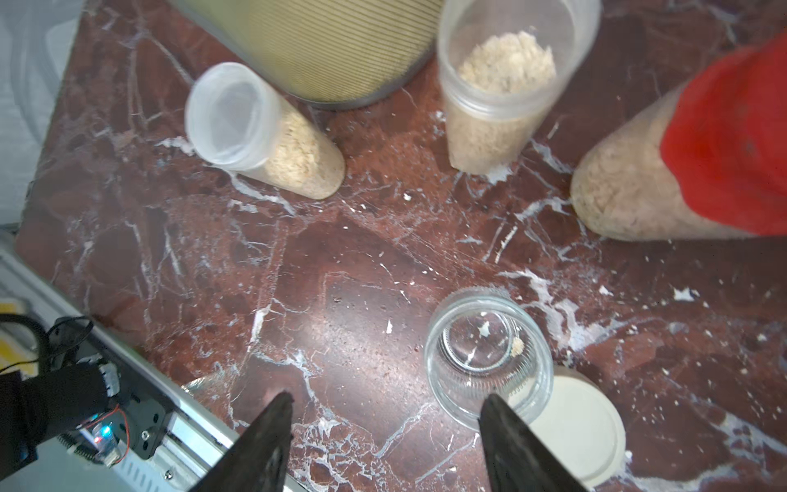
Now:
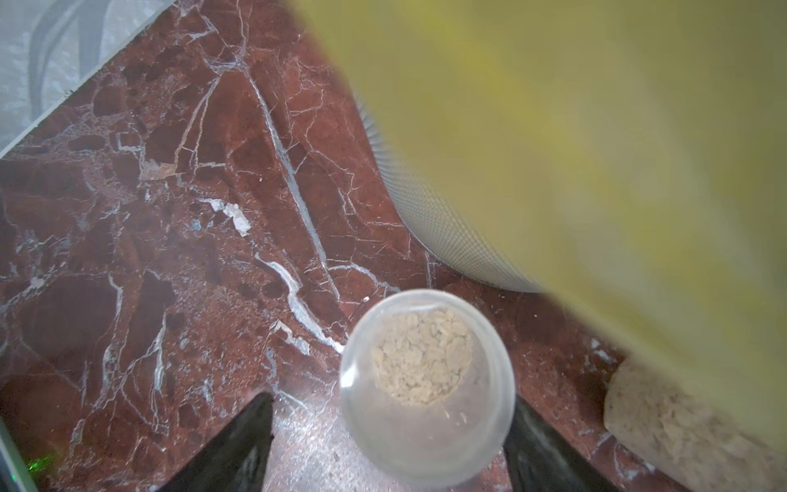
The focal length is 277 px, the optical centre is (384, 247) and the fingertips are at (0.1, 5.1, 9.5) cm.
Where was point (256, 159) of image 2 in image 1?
[180, 97]
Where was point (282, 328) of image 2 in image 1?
[235, 203]
